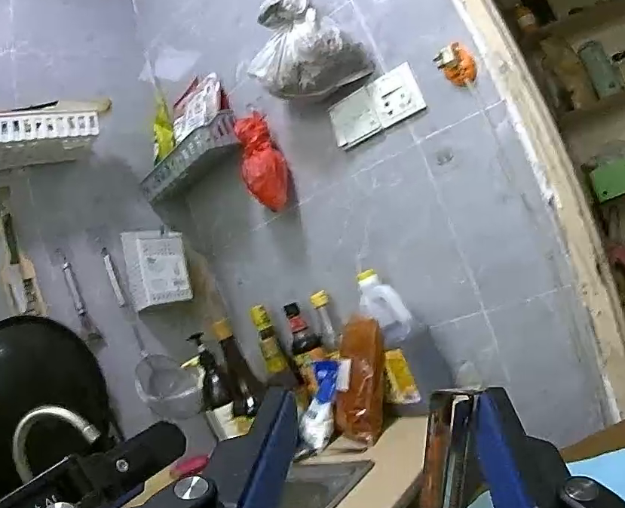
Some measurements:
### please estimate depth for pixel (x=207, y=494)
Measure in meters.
0.081

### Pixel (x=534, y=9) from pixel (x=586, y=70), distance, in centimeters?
35.1

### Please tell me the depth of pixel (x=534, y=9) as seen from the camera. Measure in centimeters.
162.2

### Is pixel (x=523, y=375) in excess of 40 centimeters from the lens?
Yep

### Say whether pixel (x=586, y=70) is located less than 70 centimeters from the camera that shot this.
Nope

